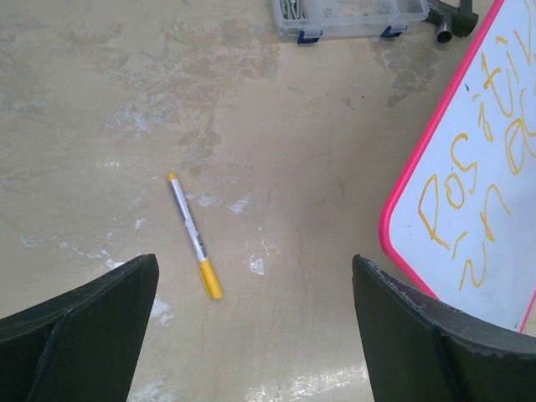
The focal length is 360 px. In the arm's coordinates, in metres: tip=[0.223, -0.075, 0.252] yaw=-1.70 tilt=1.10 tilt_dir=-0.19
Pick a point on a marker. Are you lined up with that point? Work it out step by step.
Marker: pixel (210, 282)
Where the gripper would land if lowered vertically: (231, 283)
Gap right in the picture ≈ -0.021 m
Gap up in the picture ≈ 0.000 m
Picture right, in the arm's axes = (cos(yaw), sin(yaw)) = (cos(-1.70), sin(-1.70)) = (-0.129, -0.992)
Picture up, in the arm's axes = (-sin(yaw), cos(yaw)) = (0.992, -0.129)
Move = gap right × picture right + gap up × picture up = -0.021 × (-0.129, -0.992) + 0.000 × (0.992, -0.129) = (0.003, 0.021) m
New position = tip + move = (0.223, -0.075) + (0.003, 0.021) = (0.226, -0.054) m
Length of the move = √(0.003² + 0.021²) = 0.021 m
Lined up (within 0.02 m)? 0.021 ≥ 0.02, so no
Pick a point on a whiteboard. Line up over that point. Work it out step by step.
Whiteboard: pixel (476, 207)
Where the gripper would land if lowered vertically: (231, 283)
Gap right in the picture ≈ 0.199 m
Gap up in the picture ≈ 0.060 m
Picture right, in the arm's axes = (cos(yaw), sin(yaw)) = (cos(-1.70), sin(-1.70)) = (-0.129, -0.992)
Picture up, in the arm's axes = (-sin(yaw), cos(yaw)) = (0.992, -0.129)
Move = gap right × picture right + gap up × picture up = 0.199 × (-0.129, -0.992) + 0.060 × (0.992, -0.129) = (0.034, -0.205) m
New position = tip + move = (0.223, -0.075) + (0.034, -0.205) = (0.257, -0.280) m
Length of the move = √(0.034² + (-0.205)²) = 0.208 m
Lined up before the move (within 0.02 m)? 0.208 ≥ 0.02, so no
